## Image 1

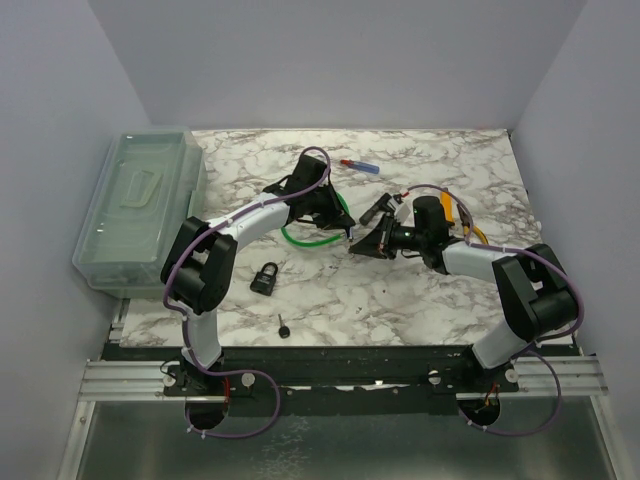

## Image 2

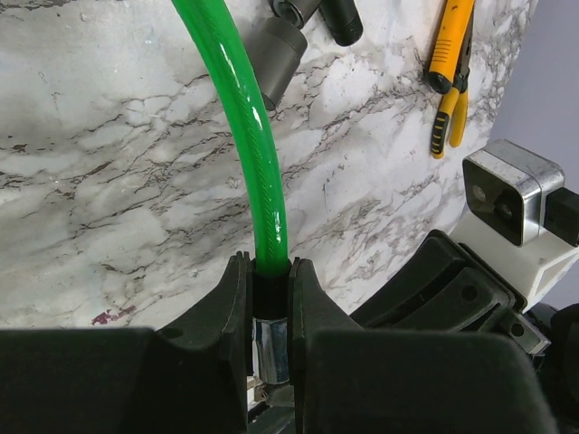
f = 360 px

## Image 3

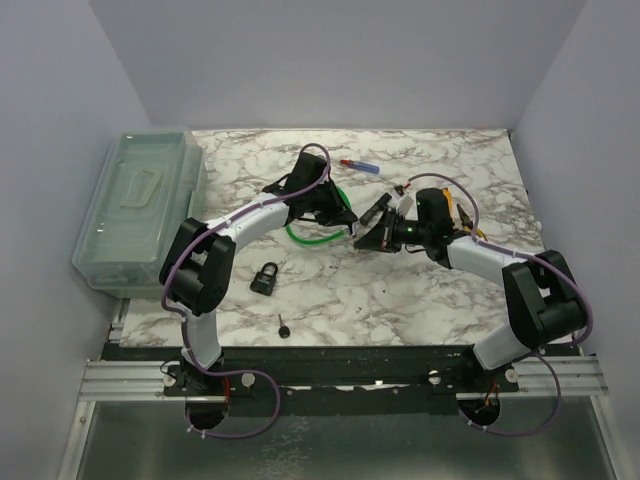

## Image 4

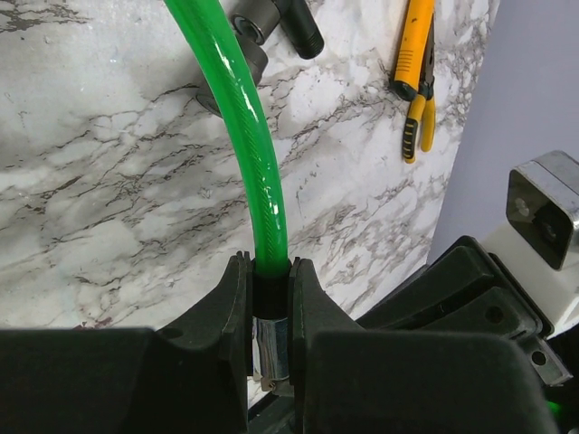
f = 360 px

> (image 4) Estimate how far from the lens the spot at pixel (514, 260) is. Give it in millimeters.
About 185 mm
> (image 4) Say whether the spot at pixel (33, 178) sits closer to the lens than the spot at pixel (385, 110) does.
Yes
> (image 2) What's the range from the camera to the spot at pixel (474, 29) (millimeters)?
About 384 mm
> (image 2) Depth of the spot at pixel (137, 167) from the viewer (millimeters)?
About 187 mm
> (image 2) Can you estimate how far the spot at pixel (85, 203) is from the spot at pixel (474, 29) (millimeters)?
About 419 mm
